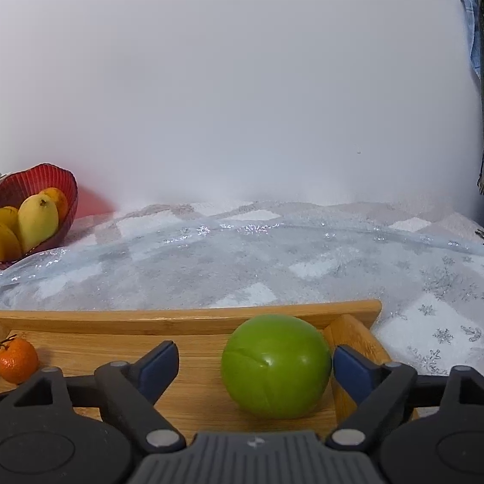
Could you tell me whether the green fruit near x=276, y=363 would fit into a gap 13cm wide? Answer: Yep.
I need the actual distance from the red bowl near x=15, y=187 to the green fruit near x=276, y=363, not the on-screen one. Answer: Roughly 60.4cm.
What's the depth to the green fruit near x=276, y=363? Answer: Roughly 14.8cm.
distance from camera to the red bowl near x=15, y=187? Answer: Roughly 46.3cm.
